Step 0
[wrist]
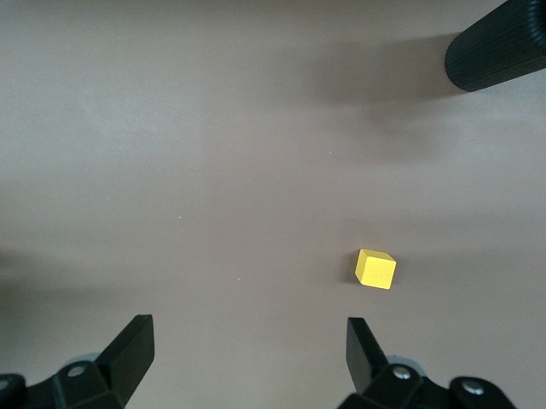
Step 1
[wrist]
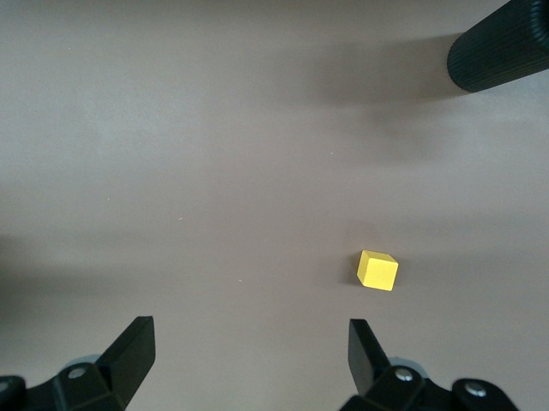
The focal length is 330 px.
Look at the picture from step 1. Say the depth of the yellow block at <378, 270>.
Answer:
21.1 in
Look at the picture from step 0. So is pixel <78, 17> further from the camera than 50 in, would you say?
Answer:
No
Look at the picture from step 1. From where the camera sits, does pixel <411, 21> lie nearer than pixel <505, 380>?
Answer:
Yes
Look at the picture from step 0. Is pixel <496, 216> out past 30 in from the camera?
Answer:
No
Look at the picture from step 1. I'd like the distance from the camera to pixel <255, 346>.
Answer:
24.1 in
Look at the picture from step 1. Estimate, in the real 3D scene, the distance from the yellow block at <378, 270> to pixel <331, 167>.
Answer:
7.3 in
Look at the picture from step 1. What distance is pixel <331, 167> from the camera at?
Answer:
22.0 in
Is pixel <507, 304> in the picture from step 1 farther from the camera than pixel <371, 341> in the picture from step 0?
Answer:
Yes
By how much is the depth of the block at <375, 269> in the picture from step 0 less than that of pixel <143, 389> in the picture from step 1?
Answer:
3.8 in
